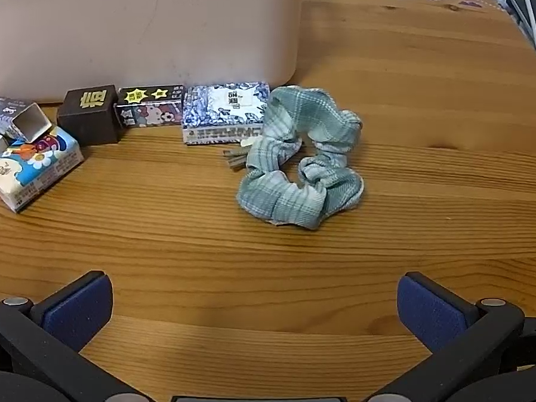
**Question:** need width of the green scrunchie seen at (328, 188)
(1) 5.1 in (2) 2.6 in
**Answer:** 2

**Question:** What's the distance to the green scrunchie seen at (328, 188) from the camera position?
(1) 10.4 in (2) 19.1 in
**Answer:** 1

